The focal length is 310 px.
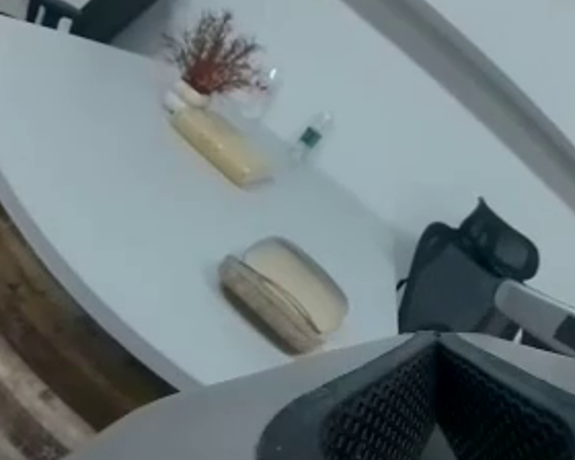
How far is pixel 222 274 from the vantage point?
408 millimetres

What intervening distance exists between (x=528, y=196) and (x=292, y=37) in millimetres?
1160

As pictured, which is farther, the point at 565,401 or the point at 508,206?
the point at 508,206

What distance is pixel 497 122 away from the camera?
3.127ft

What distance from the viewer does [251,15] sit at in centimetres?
112.6

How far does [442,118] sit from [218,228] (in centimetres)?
92.9

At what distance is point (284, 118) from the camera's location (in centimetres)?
119.4

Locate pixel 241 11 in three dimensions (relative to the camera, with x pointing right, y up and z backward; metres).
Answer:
(-0.248, 0.843, -1.133)

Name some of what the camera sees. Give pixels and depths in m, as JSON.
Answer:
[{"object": "red plant", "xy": [214, 52], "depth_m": 0.651}, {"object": "case", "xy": [286, 290], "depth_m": 0.458}, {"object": "book", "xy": [218, 150], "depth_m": 0.686}]

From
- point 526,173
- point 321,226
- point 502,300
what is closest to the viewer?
point 502,300

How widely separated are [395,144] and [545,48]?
2.232 feet

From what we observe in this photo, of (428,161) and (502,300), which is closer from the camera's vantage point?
(502,300)

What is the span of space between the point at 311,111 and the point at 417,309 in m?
0.81

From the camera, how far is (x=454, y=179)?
106.7 cm

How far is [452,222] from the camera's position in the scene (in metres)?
1.12

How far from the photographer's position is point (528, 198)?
993mm

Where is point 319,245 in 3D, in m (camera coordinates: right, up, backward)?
(0.067, -0.034, -0.697)

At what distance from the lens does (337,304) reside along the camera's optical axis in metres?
0.46
